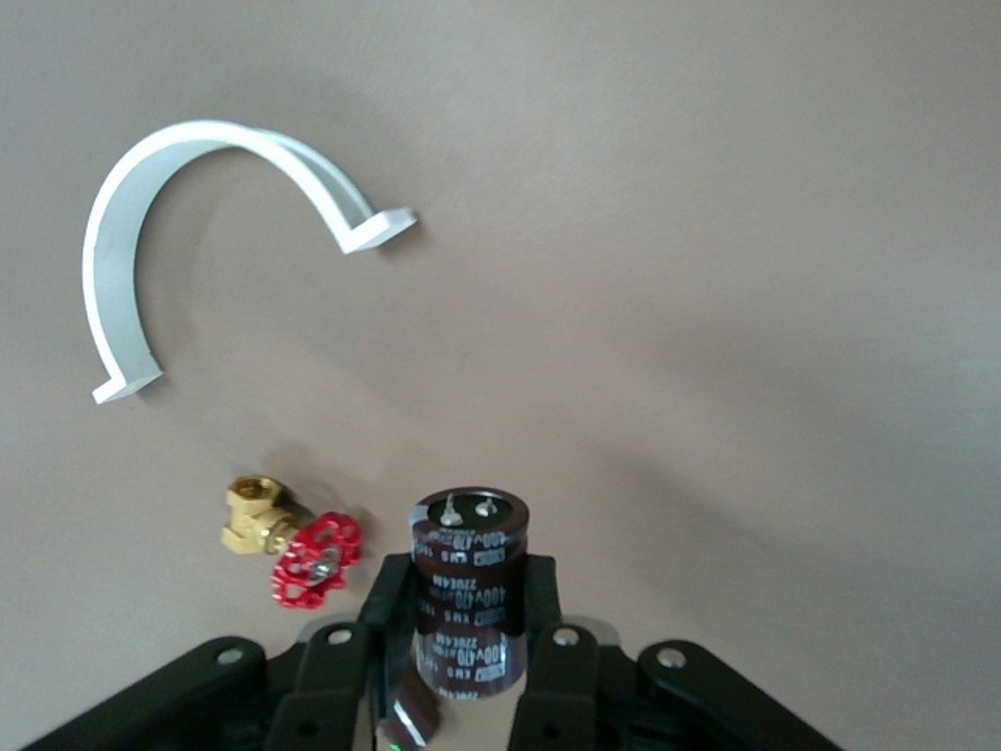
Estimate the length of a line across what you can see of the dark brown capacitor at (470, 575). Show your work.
True span ~ 5.3 cm
Edge pixels: (470, 487), (470, 698)
Span in pixels = 698 - 487 = 211 px
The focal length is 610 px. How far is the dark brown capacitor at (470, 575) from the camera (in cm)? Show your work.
Distance from the camera = focal length * true span / span in pixels = 610 * 5.3 / 211 = 15.3 cm
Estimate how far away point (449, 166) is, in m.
0.26
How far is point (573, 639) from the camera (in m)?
0.12
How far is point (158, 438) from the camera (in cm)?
34.4
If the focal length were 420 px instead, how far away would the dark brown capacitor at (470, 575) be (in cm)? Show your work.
Distance from the camera = focal length * true span / span in pixels = 420 * 5.3 / 211 = 10.5 cm
